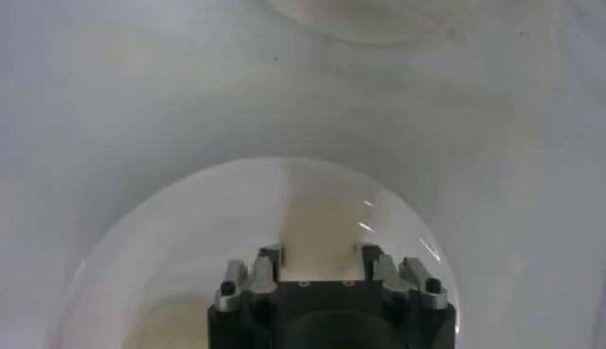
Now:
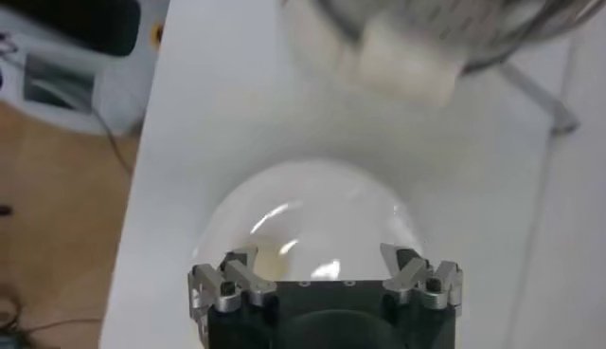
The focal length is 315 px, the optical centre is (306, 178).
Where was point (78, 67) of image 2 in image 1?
out of view
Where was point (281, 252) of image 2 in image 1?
hidden
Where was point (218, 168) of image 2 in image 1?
[95, 187]
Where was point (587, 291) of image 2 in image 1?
out of view
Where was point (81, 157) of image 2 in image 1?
hidden
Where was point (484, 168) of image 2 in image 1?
[541, 154]
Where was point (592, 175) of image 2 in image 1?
out of view
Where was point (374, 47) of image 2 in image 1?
out of view
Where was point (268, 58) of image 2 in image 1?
out of view
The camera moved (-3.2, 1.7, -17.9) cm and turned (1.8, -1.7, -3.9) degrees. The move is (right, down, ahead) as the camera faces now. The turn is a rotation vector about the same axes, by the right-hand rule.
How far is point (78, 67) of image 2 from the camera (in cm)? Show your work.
In image 1: out of view, so can't triangulate
Depth by eye: about 84.2 cm
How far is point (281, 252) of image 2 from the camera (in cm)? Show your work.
In image 1: hidden, so can't triangulate
Depth by eye: about 42.5 cm
